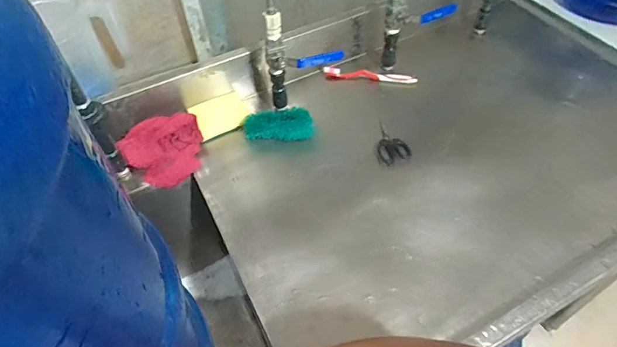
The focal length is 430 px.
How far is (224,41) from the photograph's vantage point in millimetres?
847

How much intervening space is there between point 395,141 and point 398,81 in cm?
16.2

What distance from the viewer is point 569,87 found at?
1.007 meters

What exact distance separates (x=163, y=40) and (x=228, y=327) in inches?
23.96

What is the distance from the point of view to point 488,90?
930mm

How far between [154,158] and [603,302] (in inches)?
58.75

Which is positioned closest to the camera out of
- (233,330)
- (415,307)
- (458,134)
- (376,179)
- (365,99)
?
(415,307)

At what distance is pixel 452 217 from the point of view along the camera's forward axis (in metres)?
0.673

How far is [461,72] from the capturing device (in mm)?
956

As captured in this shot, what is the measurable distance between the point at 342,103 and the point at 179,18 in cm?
34.6

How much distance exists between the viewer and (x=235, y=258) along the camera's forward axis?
2.117ft

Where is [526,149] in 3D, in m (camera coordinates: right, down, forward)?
(0.466, -0.051, 0.915)

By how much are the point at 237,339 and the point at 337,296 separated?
0.405 m

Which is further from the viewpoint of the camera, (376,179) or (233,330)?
(233,330)

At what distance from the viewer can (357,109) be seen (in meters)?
0.809

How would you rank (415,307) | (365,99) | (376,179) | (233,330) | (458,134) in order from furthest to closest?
(458,134) > (233,330) > (365,99) > (376,179) > (415,307)

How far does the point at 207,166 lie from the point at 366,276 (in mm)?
355

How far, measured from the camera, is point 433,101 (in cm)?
101.6

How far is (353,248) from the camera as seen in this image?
2.148ft

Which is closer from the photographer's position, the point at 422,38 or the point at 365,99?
the point at 365,99

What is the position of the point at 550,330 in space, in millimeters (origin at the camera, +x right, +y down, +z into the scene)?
(791, 514, 1400)

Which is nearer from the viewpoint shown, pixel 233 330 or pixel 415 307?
pixel 415 307

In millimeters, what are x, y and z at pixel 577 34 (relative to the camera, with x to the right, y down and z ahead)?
(577, -297, 917)
